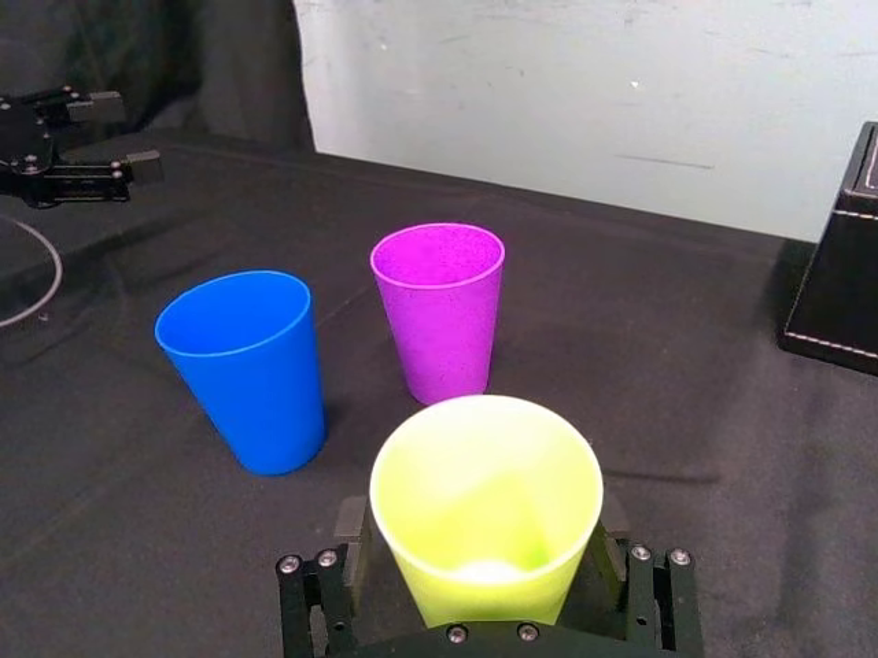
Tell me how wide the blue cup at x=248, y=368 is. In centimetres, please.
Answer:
That'd be about 5.7 centimetres.
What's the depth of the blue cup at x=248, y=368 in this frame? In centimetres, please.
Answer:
The depth is 21.0 centimetres.
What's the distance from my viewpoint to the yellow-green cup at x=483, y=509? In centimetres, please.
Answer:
The yellow-green cup at x=483, y=509 sits about 18.3 centimetres away.
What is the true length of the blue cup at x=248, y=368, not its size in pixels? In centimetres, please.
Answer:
It measures roughly 9.4 centimetres.
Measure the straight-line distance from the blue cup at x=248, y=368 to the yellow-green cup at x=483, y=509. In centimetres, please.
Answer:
About 10.4 centimetres, straight-line.
